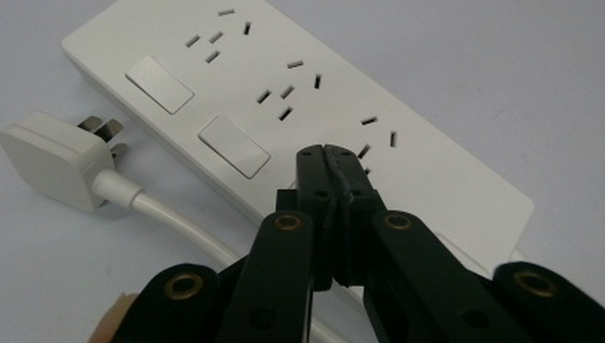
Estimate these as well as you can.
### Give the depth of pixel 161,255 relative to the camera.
Approx. 0.143 m

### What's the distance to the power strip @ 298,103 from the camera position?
Approx. 0.146 m

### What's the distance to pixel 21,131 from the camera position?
Approx. 0.117 m

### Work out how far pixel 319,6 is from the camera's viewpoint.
Approx. 0.193 m

